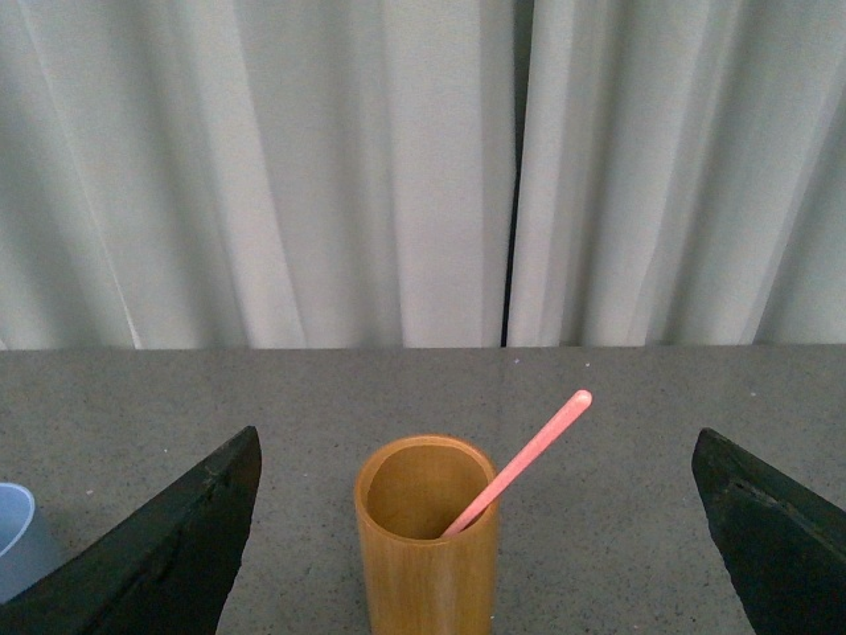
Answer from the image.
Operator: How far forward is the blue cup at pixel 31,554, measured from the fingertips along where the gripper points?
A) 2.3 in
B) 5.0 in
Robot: B)
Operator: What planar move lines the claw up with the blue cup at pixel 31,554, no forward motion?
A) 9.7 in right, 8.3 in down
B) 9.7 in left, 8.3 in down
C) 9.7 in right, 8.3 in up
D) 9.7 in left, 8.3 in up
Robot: B)
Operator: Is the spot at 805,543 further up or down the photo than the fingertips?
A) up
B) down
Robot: B)
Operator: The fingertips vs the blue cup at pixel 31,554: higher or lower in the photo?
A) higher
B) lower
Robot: A)
